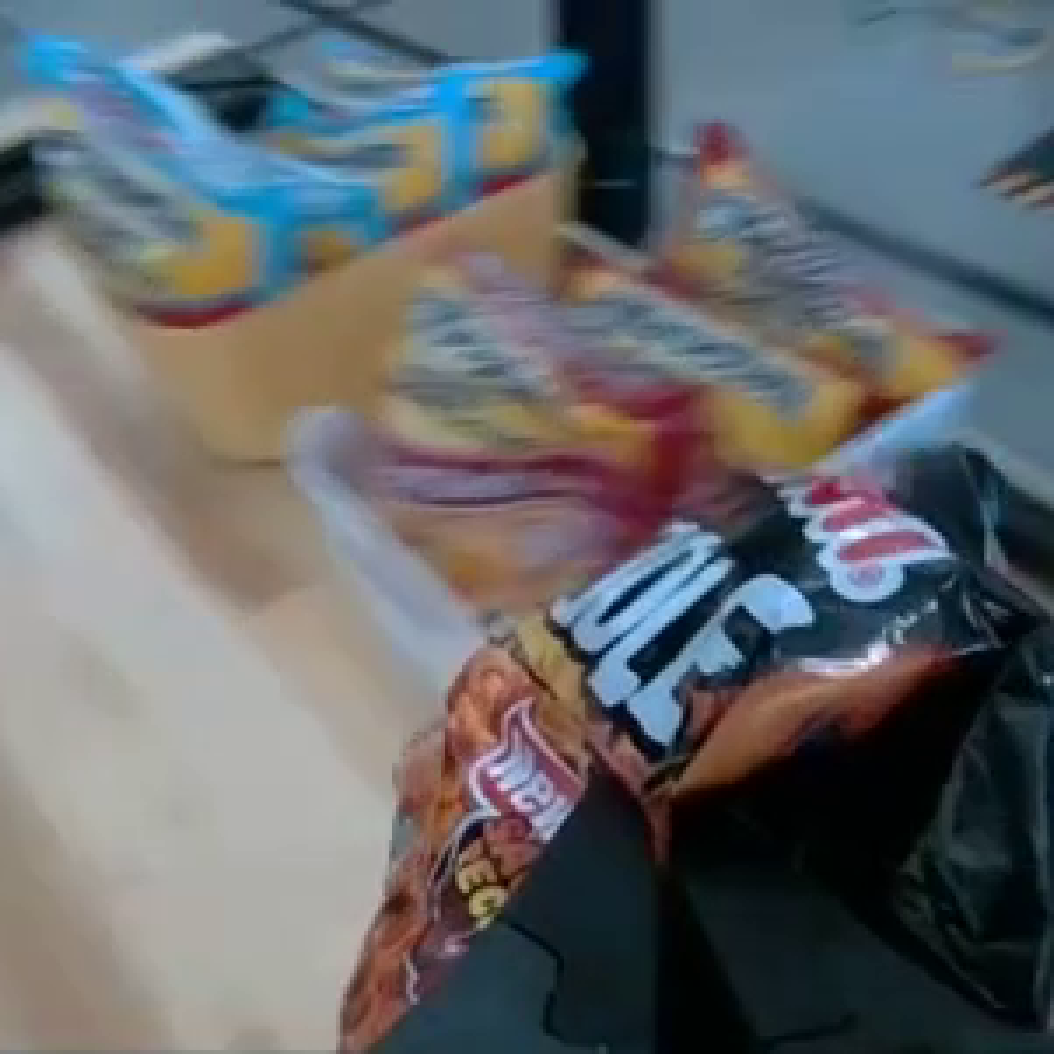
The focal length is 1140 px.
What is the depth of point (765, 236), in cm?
39.2
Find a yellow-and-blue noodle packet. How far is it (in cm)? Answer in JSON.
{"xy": [204, 215], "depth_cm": 42.0}
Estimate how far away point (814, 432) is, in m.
0.358
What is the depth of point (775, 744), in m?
0.096
